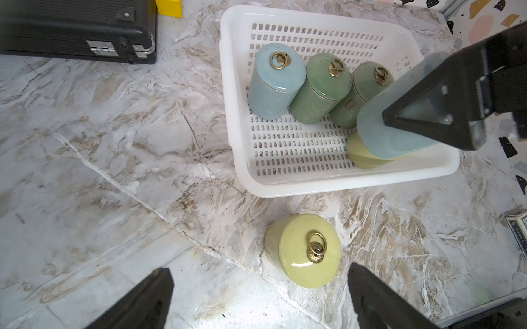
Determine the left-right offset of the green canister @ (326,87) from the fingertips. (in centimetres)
right 9.9 centimetres
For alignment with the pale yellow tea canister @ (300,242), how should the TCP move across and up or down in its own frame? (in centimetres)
right 4.6 centimetres, then down 7.7 centimetres
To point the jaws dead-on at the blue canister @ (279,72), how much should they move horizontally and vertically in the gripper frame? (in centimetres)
right 2.5 centimetres, then up 8.6 centimetres
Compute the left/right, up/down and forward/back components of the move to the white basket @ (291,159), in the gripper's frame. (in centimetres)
right 5.6 centimetres, then down 4.7 centimetres, then forward 24.4 centimetres
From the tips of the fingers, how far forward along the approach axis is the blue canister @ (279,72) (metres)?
0.224 metres
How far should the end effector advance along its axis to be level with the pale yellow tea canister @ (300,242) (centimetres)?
9.2 centimetres
